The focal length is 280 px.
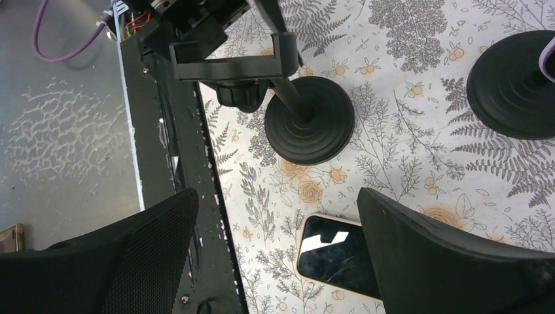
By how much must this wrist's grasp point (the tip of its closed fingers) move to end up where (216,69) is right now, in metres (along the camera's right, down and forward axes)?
(-0.038, -0.073, 0.022)

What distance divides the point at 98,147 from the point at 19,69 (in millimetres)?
304

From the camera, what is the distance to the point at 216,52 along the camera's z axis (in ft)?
1.384

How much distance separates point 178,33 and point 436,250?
0.898ft

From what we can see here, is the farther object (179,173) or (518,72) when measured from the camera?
(179,173)

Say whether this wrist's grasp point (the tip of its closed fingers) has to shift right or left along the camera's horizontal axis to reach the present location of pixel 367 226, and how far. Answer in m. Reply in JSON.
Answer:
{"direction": "right", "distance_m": 0.043}

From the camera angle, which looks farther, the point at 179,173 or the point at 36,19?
the point at 36,19

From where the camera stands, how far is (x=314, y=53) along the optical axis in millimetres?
372

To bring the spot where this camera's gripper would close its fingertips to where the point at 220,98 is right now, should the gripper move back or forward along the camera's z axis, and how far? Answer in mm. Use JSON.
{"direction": "forward", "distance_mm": 37}

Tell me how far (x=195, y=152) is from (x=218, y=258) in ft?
0.493

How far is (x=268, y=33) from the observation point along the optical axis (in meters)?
0.399

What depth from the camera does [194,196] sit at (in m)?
0.145

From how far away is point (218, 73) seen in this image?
17.1cm

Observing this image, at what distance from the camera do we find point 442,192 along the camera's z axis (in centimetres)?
29.8

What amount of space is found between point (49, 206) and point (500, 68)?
672mm

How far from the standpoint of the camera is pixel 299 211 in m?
0.344

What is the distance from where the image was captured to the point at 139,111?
448mm

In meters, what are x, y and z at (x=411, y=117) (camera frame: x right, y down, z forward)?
(0.149, -0.049, 0.321)

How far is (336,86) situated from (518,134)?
0.624 ft

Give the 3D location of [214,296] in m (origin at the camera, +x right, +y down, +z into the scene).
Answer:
(-0.083, 0.172, 0.357)

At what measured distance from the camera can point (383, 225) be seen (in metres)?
0.116

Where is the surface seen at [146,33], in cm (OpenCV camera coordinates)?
(-11.0, -10.4, 23.1)

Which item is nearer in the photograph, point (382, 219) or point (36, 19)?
point (382, 219)

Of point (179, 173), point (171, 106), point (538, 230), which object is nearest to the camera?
point (538, 230)

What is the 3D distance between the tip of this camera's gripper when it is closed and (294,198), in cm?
20.2

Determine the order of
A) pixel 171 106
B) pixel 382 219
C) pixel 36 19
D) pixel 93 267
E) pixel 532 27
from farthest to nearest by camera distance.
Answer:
1. pixel 36 19
2. pixel 171 106
3. pixel 532 27
4. pixel 382 219
5. pixel 93 267

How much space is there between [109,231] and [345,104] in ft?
0.955
